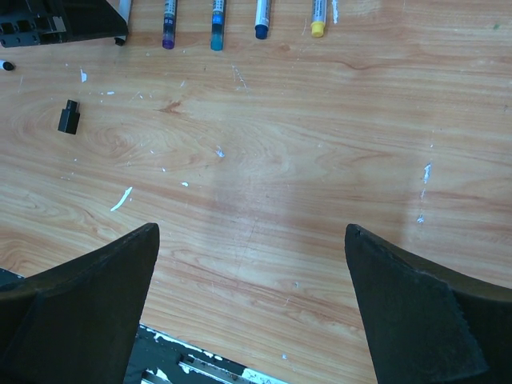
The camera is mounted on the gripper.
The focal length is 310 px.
Input: What's the forward offset of the pen located at [218, 16] from the fingertips along the tool axis? No need to be exact.
Output: 20 cm.
Input: gripper to the pen located at [218, 16]: go left or go right?
Output: Left.
